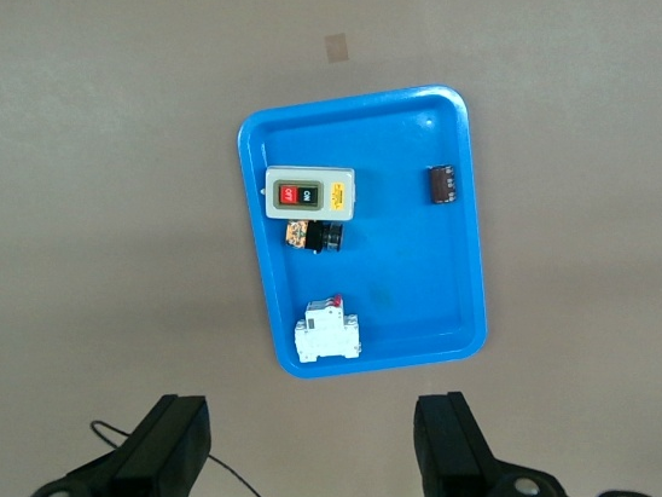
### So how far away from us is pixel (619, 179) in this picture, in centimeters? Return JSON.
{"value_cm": 55.3}

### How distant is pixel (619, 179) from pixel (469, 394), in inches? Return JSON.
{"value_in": 13.0}

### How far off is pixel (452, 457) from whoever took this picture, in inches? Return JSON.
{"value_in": 5.3}

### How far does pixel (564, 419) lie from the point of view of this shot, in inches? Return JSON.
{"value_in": 24.7}

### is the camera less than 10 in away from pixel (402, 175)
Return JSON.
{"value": false}

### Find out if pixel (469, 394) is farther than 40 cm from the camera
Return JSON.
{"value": true}

